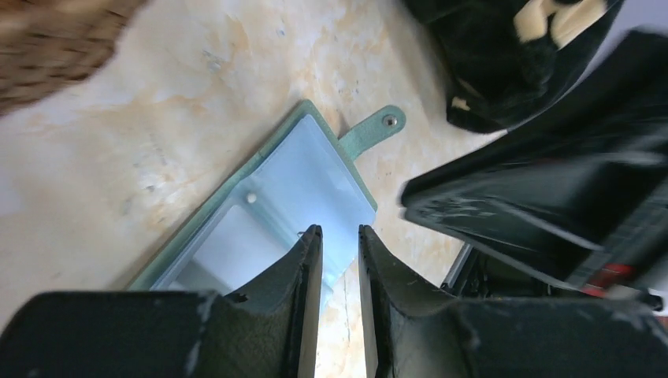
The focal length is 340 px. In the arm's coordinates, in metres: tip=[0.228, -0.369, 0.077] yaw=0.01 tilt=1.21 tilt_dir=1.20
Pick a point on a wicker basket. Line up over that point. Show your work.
Wicker basket: pixel (59, 33)
Going straight down, the gripper lands at: (264, 236)
Error right in the image ≈ -0.103 m
Error up in the image ≈ 0.043 m
Image right, in the arm's axes = (cos(yaw), sin(yaw)) = (cos(0.01), sin(0.01)) = (1.000, 0.010)
Image up, in the arm's axes = (-sin(yaw), cos(yaw)) = (-0.010, 1.000)
Move = error right * image right + error up * image up = -0.103 * (1.000, 0.010) + 0.043 * (-0.010, 1.000) = (-0.103, 0.042) m
Goal = tip + move = (0.228, -0.369) + (-0.103, 0.042) = (0.125, -0.327) m
Distance to move = sqrt((-0.103)^2 + 0.042^2) = 0.111 m
Lined up to begin with (within 0.02 m)? 0.111 >= 0.02, so no
